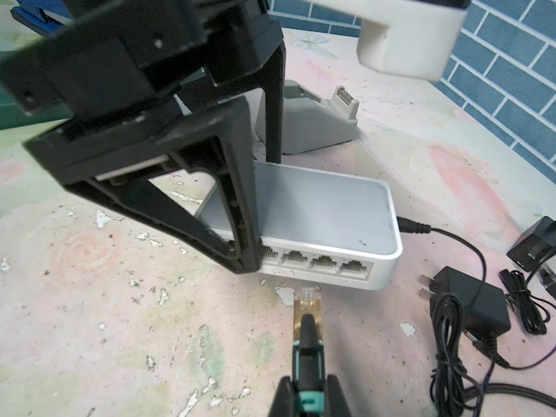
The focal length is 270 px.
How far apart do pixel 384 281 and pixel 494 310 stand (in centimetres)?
12.7

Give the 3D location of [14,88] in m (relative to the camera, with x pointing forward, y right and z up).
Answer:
(0.087, -0.072, 0.030)

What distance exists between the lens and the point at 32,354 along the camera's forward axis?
15.2 cm

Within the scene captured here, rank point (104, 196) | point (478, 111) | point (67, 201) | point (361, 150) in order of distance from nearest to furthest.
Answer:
point (104, 196) < point (67, 201) < point (361, 150) < point (478, 111)

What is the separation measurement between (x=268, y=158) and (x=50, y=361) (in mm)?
159

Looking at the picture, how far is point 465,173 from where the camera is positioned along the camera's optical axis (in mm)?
357

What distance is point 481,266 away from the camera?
0.814 feet

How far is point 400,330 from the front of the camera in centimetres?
19.0

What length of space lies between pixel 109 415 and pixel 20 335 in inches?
2.57

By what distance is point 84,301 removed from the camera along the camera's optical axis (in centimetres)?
17.3

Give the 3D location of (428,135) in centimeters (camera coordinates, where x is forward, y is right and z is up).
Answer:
(41.0, 23.4, 10.4)

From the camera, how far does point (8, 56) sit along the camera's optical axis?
0.083 metres

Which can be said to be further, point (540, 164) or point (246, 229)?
point (540, 164)

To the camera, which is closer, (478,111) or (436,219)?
(436,219)

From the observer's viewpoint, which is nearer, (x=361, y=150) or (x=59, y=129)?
(x=59, y=129)

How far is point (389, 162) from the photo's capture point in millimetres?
338

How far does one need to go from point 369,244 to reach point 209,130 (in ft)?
0.286

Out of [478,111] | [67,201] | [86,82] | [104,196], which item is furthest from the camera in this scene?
[478,111]

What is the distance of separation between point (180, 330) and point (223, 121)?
0.136m

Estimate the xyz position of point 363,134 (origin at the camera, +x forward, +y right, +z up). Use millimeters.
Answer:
(370, 118, 91)

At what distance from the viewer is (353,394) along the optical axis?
0.157 m

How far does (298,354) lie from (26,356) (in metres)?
0.150

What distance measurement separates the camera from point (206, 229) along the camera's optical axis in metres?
0.128
